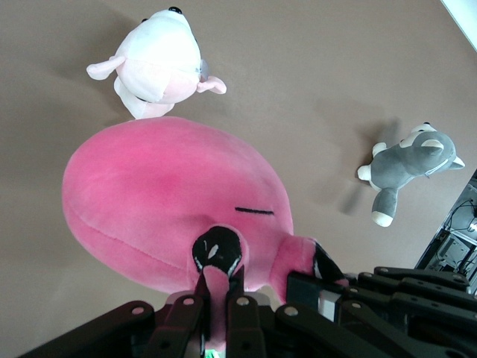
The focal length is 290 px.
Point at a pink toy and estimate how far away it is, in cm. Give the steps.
Position in the image: (169, 198)
Edges: (122, 273), (275, 172)
Size in the image = √((275 − 122)² + (273 − 172)²) = 183 px
Real size ≈ 12.8 cm
Depth = focal length × real size ÷ size in the image = 290 × 12.8 ÷ 183 = 20.3 cm
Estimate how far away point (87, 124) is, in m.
0.457
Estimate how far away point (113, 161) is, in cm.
20.0
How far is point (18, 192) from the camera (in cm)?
44.9
